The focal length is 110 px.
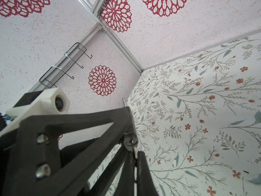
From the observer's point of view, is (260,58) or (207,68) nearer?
(260,58)

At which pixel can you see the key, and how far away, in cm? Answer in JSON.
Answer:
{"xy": [131, 135], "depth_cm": 9.9}

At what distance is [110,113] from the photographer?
0.327 ft

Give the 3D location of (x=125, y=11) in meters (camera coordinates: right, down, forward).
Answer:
(-0.025, -0.400, 0.534)

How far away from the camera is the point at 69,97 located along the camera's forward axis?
0.559 metres

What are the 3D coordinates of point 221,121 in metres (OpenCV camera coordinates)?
(0.221, 0.054, 0.254)

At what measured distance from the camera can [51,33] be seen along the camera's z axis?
52.0 centimetres

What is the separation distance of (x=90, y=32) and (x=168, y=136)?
61.0 centimetres

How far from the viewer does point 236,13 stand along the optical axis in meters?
0.343

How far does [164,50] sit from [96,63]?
0.389 m

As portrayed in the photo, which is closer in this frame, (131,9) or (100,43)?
(131,9)

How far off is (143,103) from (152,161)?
0.811ft

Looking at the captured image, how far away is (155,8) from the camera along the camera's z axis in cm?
45.6

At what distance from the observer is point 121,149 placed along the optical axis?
11.2 centimetres

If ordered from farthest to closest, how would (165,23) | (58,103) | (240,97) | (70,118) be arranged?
(165,23) → (240,97) → (58,103) → (70,118)

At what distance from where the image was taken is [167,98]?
430 millimetres

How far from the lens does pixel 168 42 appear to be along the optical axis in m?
0.539

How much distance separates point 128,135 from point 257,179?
24.5 centimetres
